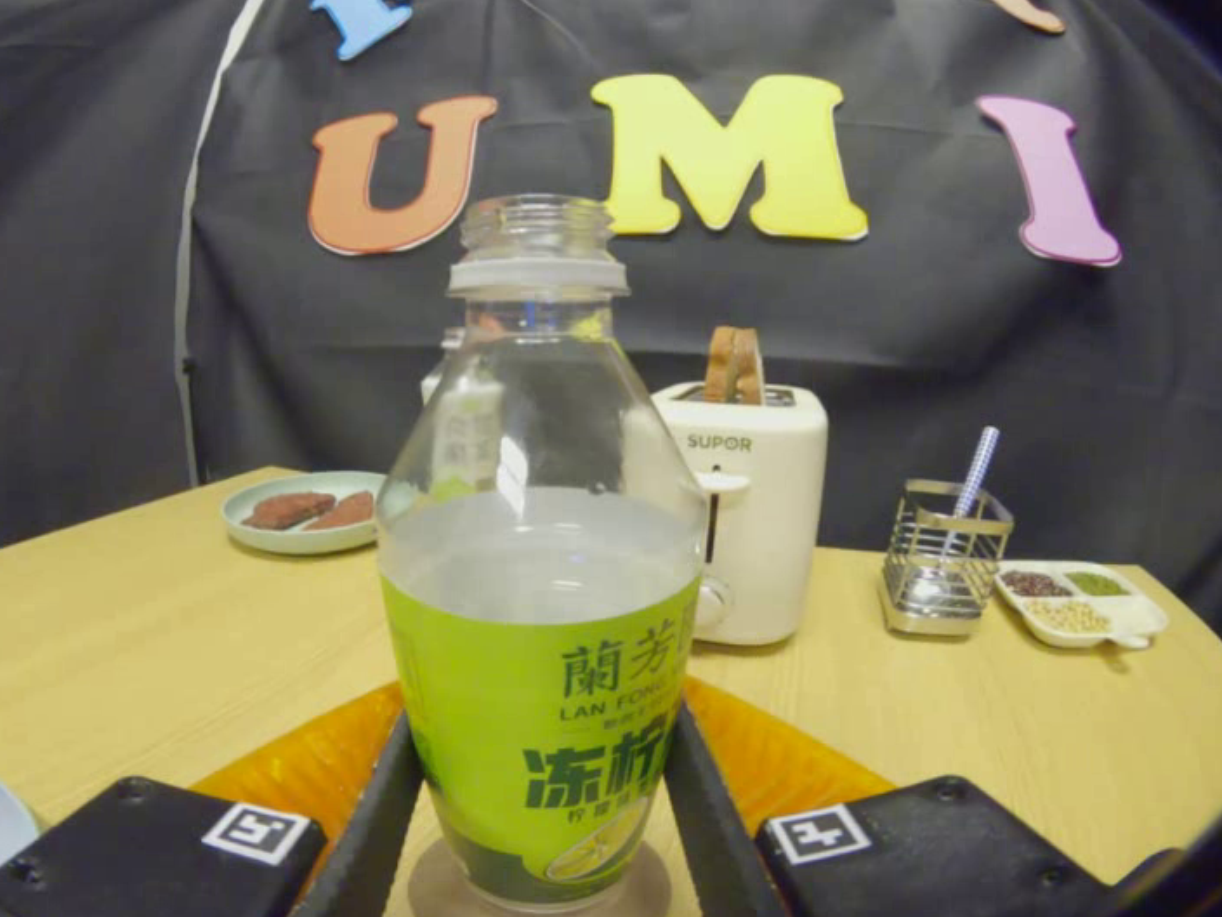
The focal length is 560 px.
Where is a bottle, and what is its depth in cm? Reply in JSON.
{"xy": [538, 509], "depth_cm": 9.0}
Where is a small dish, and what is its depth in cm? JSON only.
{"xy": [299, 540], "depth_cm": 45.0}
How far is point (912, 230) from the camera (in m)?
0.473
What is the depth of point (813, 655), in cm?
31.5
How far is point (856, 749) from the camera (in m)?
0.214
